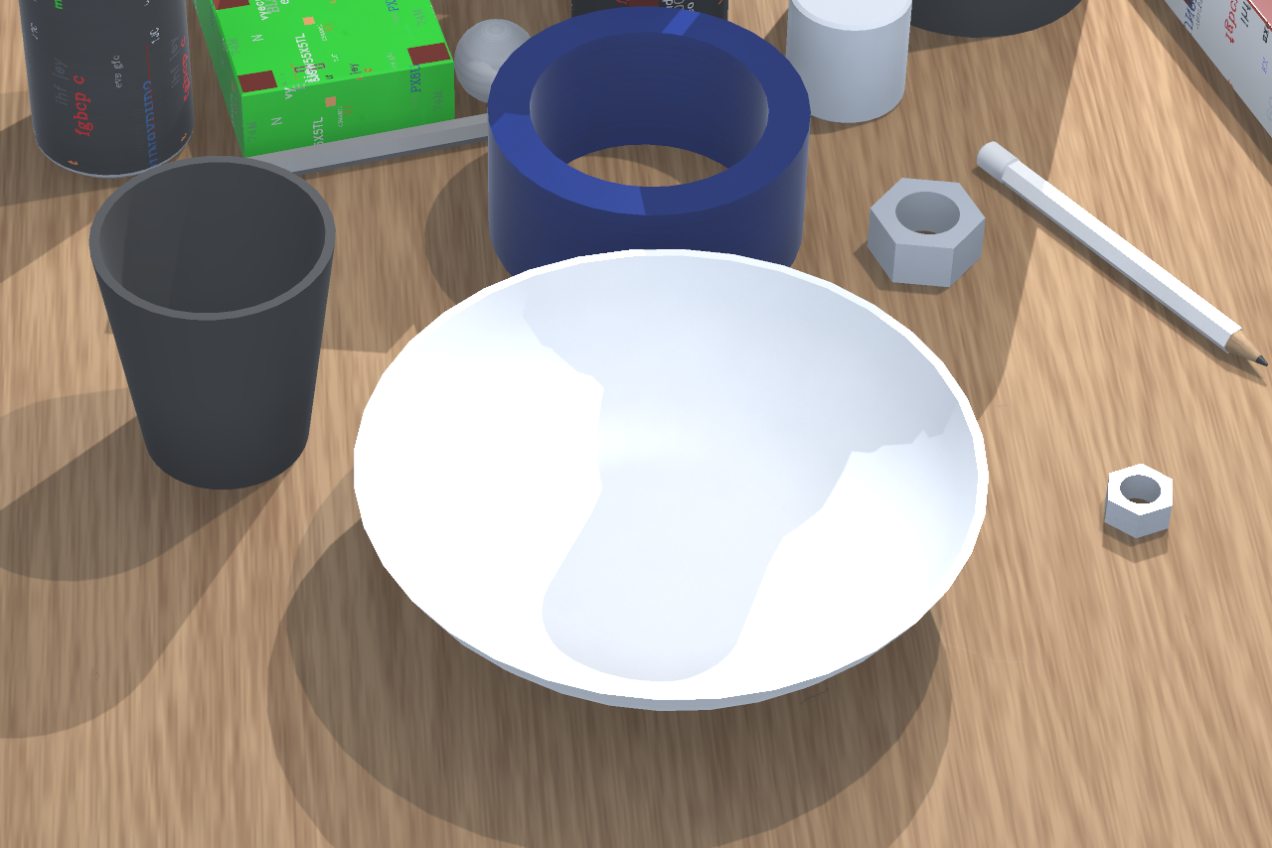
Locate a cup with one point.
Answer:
[218, 258]

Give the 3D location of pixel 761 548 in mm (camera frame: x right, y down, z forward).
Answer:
(38, 37, 1197)

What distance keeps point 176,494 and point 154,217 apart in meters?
0.084

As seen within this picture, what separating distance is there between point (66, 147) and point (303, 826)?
289 millimetres

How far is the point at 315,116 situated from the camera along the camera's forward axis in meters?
1.315

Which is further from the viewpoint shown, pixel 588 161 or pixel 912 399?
pixel 588 161

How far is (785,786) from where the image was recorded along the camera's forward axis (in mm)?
1137

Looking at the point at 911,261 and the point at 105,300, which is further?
the point at 911,261

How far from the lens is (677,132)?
1.328 meters

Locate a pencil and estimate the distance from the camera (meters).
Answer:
[1117,252], 1.288 meters

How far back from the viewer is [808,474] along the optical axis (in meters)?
1.216

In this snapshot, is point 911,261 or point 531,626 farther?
point 911,261

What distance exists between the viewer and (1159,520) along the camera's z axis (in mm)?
1207

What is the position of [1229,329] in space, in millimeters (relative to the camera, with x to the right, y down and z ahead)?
(187, -30, 1262)

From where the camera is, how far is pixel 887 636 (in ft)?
3.673

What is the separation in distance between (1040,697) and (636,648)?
4.65 inches

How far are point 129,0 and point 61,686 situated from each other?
234 mm

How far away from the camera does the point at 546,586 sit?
3.887 feet

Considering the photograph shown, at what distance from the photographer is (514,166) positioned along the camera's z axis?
1.252 m
